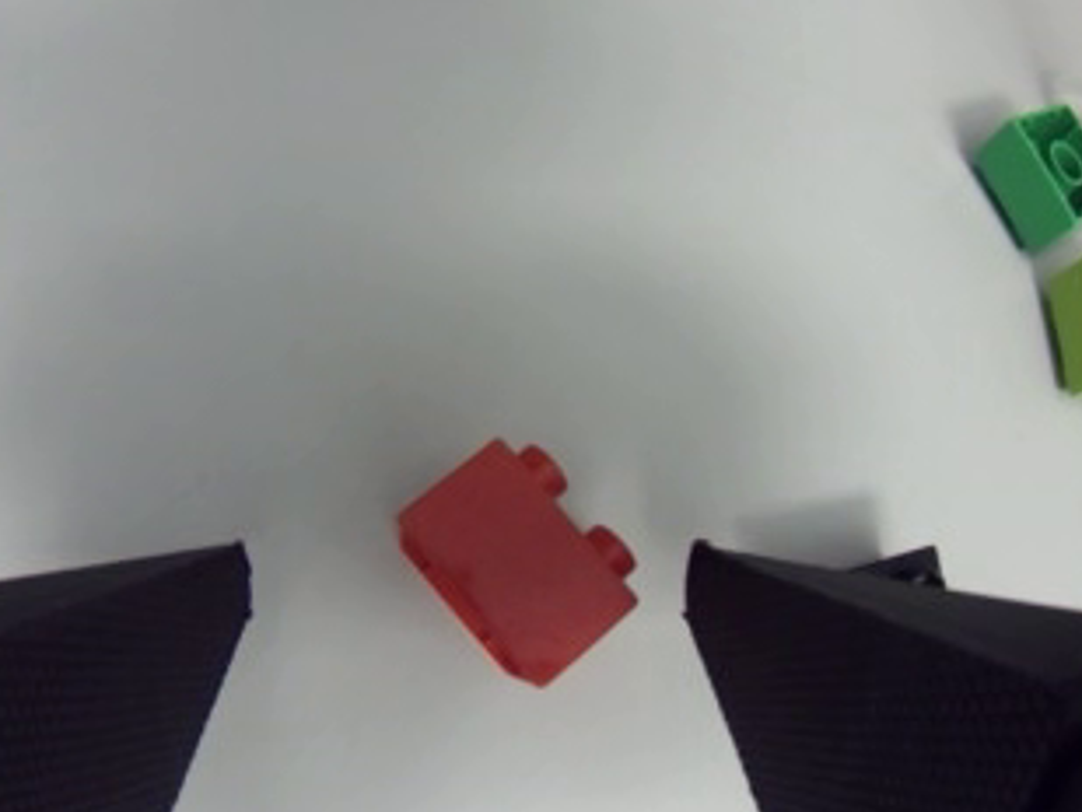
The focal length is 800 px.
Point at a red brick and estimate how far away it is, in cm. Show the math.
Location: (519, 558)
Endpoints: (448, 473), (595, 642)
Size in the image = √((595 − 448)² + (642 − 473)²) = 224 px
Actual size ≈ 3.1 cm
Distance = focal length × actual size / size in the image = 800 × 3.1 / 224 = 11.1 cm
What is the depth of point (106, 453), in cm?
13.7
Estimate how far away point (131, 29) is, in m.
0.17
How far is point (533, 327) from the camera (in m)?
0.15
